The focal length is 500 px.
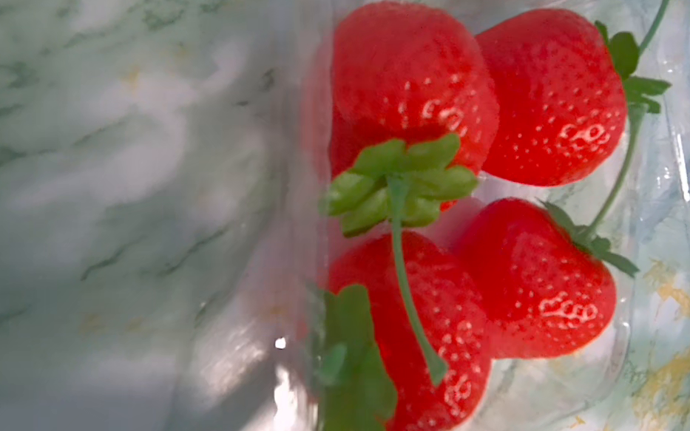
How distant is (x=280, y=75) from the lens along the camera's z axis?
0.106 m

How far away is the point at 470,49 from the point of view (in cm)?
9.3

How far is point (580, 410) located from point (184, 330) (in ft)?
0.487

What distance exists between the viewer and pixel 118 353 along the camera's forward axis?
0.095m

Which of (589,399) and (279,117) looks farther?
(589,399)

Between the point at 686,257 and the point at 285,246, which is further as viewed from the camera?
the point at 686,257

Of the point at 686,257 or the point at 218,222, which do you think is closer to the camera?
the point at 218,222

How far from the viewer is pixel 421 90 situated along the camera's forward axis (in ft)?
0.288

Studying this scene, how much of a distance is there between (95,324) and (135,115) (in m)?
0.037

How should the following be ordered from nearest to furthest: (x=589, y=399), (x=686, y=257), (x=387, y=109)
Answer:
(x=387, y=109)
(x=589, y=399)
(x=686, y=257)

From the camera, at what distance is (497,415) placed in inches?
6.13

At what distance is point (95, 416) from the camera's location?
94 mm

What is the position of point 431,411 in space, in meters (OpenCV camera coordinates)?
(0.017, 0.036, 0.097)

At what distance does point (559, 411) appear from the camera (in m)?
0.174

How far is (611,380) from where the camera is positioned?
0.190 meters

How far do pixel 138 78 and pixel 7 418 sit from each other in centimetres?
6.0

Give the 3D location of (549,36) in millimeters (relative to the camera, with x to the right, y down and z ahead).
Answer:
(43, -35, 102)

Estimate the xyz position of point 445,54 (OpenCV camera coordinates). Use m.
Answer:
(0.018, -0.027, 0.089)

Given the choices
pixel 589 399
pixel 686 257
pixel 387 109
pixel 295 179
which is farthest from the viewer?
pixel 686 257

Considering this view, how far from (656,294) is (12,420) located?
0.218m

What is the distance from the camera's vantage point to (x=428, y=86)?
8.8cm

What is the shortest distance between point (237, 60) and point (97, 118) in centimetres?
2.8

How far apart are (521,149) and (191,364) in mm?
81
